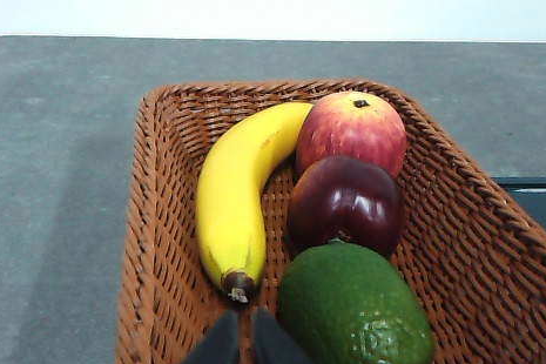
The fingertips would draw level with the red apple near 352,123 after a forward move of 21 cm.
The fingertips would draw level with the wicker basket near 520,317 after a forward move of 10 cm.
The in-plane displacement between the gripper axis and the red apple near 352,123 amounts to 6 cm right and 0 cm up.
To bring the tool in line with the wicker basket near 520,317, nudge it right.
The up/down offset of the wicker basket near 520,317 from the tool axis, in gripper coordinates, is 6 cm down.
